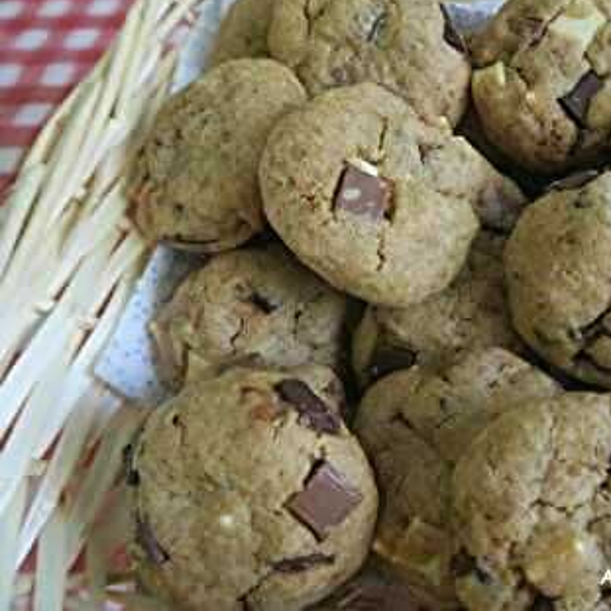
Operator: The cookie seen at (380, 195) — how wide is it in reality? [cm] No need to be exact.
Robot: 6 cm
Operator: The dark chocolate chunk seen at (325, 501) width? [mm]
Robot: 14 mm
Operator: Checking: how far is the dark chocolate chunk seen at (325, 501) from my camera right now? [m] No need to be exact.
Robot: 0.37 m
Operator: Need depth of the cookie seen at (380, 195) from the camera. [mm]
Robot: 407 mm
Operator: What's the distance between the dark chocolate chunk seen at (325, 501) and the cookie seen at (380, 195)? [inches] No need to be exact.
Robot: 3 in
